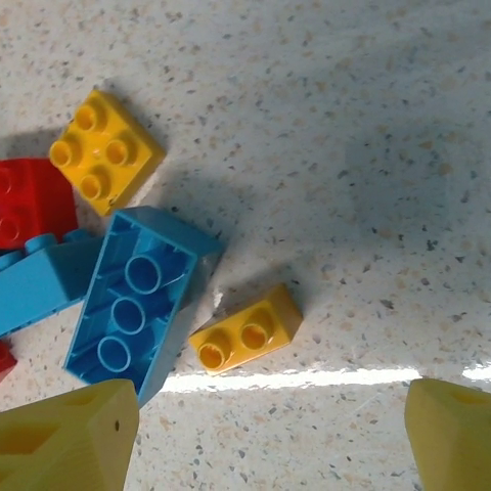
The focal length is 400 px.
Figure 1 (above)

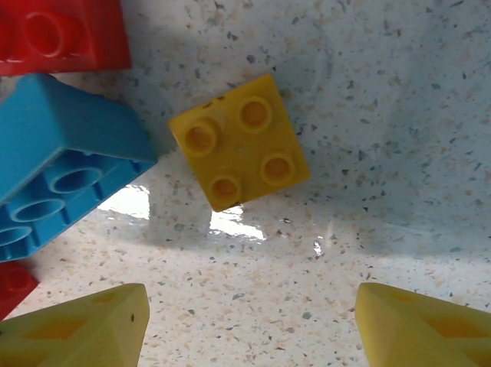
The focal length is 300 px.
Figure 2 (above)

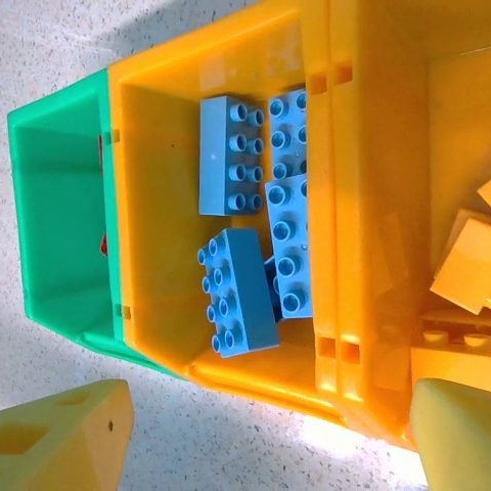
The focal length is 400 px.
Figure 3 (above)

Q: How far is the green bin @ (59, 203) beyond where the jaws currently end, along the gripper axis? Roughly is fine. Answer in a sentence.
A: Along the tool axis, the green bin @ (59, 203) sits beyond the tool tip by 202 mm.
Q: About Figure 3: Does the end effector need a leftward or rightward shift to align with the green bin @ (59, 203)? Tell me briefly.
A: The green bin @ (59, 203) is positioned to the gripper's left.
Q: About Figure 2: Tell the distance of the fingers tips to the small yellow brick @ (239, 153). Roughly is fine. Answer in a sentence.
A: The small yellow brick @ (239, 153) sits 45 mm from the gripper's fingertips.
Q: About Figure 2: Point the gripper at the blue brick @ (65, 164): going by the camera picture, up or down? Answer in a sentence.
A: Pointing the TCP at the blue brick @ (65, 164) means moving it in the image up.
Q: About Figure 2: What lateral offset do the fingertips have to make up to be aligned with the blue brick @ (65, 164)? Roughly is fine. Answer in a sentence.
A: For the fingers to line up with the blue brick @ (65, 164), the hand should shift 45 mm left.
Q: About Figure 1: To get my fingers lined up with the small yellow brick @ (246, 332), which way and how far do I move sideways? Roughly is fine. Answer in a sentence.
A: I need to move sideways to line up with the small yellow brick @ (246, 332), and the move is 7 mm left.
